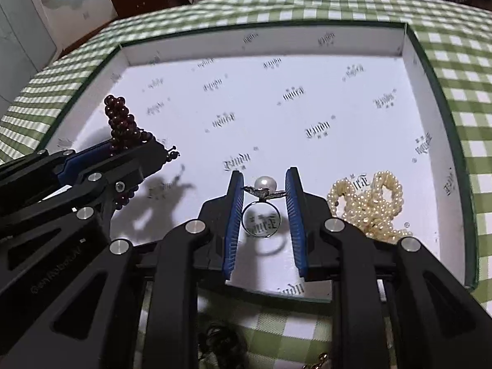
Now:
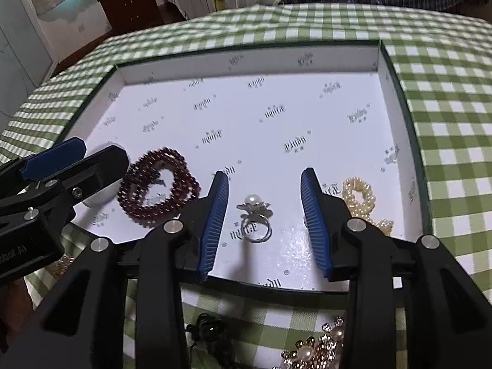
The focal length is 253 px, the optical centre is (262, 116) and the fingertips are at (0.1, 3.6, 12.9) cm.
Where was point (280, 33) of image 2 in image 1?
[297, 14]
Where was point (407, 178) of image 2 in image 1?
[442, 170]
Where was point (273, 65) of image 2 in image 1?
[291, 45]
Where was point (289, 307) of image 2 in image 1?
[312, 315]
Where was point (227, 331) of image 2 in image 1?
[240, 343]
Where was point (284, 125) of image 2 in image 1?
[304, 109]
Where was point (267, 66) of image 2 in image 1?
[285, 45]
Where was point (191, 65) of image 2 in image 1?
[201, 43]
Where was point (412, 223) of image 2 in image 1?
[450, 219]
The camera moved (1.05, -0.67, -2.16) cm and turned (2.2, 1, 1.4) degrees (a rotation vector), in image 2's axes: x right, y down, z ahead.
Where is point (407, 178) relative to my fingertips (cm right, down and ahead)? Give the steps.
Match in image 1: (442, 170)
Lens distortion: too large to triangulate
Depth by eye ≈ 14.0 cm
Right of the camera ≈ 9.3 cm
Down from the camera ≈ 4.0 cm
Offset = (right, down, depth) - fingertips = (9.3, 4.0, 14.0) - (0.1, 3.6, 12.9) = (9.2, 0.4, 1.1) cm
Between the fingers? no
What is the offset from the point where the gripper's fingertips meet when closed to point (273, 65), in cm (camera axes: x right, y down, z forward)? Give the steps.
Match in image 1: (291, 45)
Lens distortion: small
Corrected for the turn = (291, 45) rotated by (-2.2, -1, -1.4) degrees = (285, 55)
Disparity in x = 285 - 273 = 12 px
Pixels from centre = 285 - 262 = 23 px
Depth = (focal length × move right - pixels from centre × move ahead) / disparity = (253 × 1.05 - 23 × (-2.16)) / 12 = (265.65 - (-49.68)) / 12 = 315.33 / 12 = 26.3 cm
Right of the camera = (x - centre x) × depth / focal length = (273 - 262) × 26.3 / 253 = 1.1 cm
Down from the camera = (y - centre y) × depth / focal length = (65 - 116) × 26.3 / 253 = -5.3 cm
Offset = (right, down, depth) - fingertips = (1.1, -5.3, 26.3) - (0.1, 3.6, 12.9) = (1.0, -8.9, 13.4) cm
Between the fingers? no
